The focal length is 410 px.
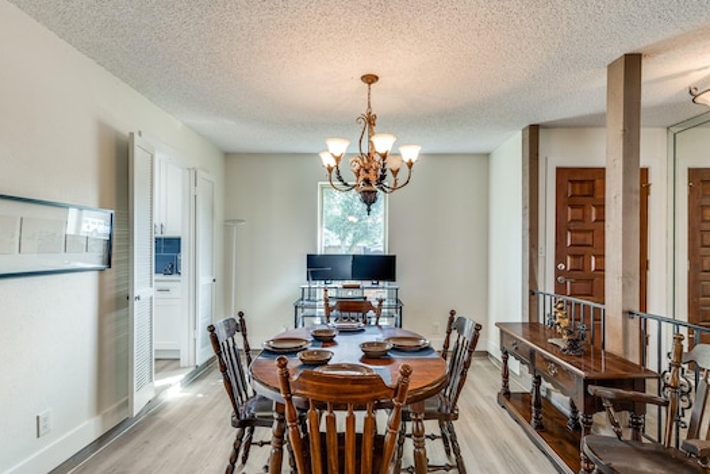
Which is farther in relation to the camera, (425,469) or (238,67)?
(238,67)

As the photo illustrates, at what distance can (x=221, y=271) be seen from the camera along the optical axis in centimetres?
523

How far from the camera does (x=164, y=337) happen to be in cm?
468

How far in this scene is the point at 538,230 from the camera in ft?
13.5

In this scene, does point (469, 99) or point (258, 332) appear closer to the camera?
point (469, 99)

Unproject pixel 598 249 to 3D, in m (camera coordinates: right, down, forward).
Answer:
(2.48, 0.13, 4.17)

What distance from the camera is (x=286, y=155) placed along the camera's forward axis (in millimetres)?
5394

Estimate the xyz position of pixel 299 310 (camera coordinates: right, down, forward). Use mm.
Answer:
(-700, 936, 5201)

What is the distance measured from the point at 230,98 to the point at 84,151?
116 centimetres

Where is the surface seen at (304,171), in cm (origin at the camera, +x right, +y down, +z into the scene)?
(-65, -84, 537)

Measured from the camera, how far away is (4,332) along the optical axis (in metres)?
2.11

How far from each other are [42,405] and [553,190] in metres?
4.47

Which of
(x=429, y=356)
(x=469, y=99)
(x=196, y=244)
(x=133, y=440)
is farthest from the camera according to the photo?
(x=196, y=244)

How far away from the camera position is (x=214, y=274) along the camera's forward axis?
4.99m

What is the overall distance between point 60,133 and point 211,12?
1.22m

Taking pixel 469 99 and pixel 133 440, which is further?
pixel 469 99

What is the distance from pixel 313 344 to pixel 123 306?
165 centimetres

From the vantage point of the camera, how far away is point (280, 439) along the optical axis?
179 centimetres

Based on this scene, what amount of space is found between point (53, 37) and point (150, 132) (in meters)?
1.15

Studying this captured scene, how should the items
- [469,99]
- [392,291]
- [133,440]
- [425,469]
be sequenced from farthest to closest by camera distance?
[392,291] → [469,99] → [133,440] → [425,469]

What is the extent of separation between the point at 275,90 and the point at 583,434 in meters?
3.04

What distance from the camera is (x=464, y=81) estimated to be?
306 centimetres

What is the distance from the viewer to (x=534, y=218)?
4.06 metres
